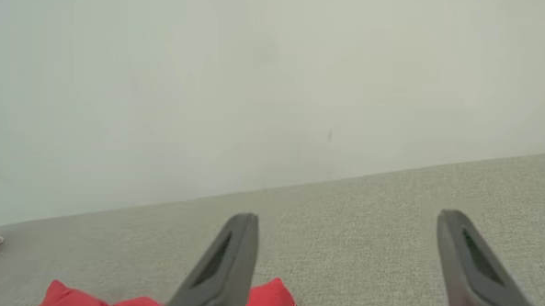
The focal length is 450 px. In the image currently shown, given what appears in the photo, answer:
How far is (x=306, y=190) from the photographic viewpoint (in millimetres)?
474

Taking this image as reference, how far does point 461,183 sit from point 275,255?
0.184 m

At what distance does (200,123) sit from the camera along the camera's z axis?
0.716 metres

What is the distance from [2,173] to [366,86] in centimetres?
63.6

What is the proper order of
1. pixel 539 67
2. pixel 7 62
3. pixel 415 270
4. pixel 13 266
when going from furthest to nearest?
pixel 7 62 > pixel 539 67 > pixel 13 266 > pixel 415 270

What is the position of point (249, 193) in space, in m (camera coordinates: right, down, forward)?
(-0.025, 0.045, 0.512)

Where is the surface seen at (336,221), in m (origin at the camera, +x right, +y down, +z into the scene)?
(0.054, 0.058, 0.384)

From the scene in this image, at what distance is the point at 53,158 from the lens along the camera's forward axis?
0.814m

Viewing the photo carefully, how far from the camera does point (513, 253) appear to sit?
27.1 centimetres

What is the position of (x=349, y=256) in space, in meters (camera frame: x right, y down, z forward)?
(0.055, 0.075, 0.322)

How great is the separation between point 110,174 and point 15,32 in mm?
236

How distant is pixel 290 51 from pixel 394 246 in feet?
1.259

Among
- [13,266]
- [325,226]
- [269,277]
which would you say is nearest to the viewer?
[269,277]

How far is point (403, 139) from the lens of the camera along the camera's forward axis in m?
0.631

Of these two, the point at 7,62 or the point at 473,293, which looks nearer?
the point at 473,293

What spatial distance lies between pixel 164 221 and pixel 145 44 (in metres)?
0.307

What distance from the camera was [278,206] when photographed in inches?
17.79

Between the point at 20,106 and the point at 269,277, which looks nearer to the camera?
the point at 269,277

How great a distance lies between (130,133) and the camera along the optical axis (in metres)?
0.757

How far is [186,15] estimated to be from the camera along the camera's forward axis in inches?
26.19

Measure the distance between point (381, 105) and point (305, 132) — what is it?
11.9 cm

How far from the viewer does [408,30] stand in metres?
0.582

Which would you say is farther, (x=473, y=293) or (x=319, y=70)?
(x=319, y=70)
